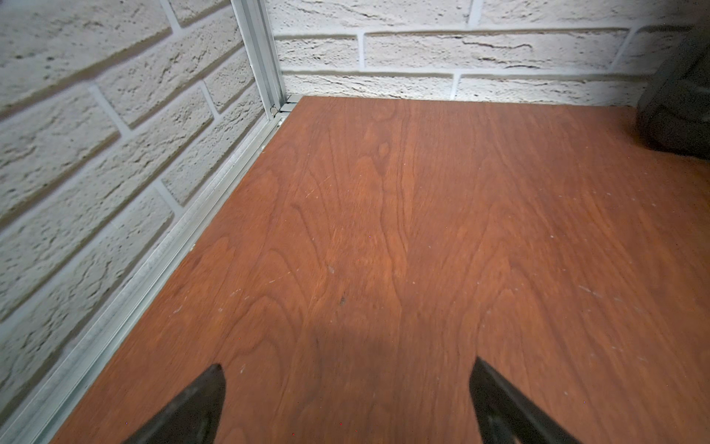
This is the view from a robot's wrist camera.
Which of the point at (583, 424) and the point at (193, 290) is the camera farther from?
=> the point at (193, 290)
Which of the point at (334, 307) and the point at (221, 376) is the camera farther from?
=> the point at (334, 307)
Which of the point at (194, 373) and the point at (495, 158) is the camera farther from?
=> the point at (495, 158)
Kindly provide the distance between the point at (609, 140) and the point at (334, 307). Use centimetres.
=> around 34.2 centimetres
